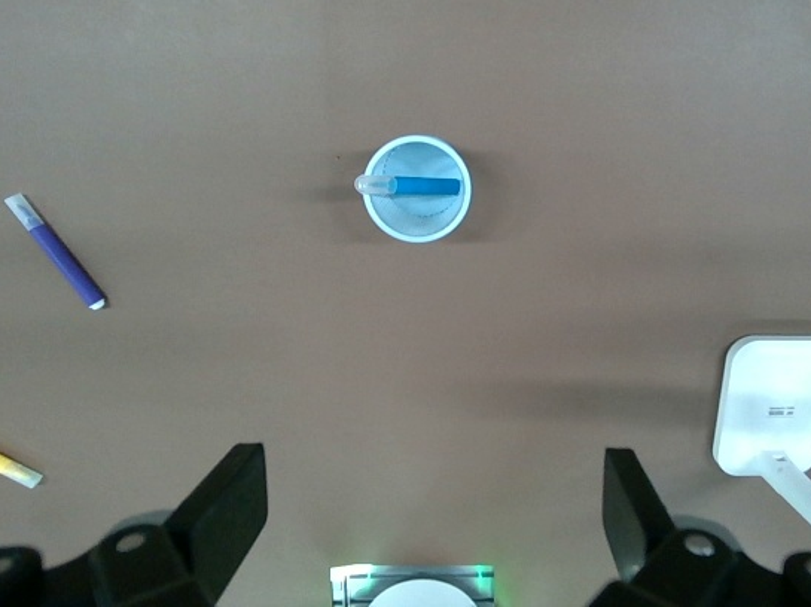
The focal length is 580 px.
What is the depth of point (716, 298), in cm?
61.9
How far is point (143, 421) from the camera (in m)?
0.630
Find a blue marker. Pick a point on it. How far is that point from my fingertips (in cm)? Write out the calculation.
Where the fingertips would meet: pixel (440, 461), depth ≈ 16.4 cm
Blue marker: pixel (20, 206), depth ≈ 56.0 cm
Ahead = object depth - fingertip depth = 56.0 - 16.4 = 39.6 cm
Right of the fingertips ≈ -43.9 cm
Down from the fingertips ≈ -10.5 cm
Total distance = sqrt(ahead^2 + right^2 + down^2) = sqrt(39.6^2 + (-43.9)^2 + (-10.5)^2) = 60.0 cm
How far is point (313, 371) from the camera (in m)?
0.623
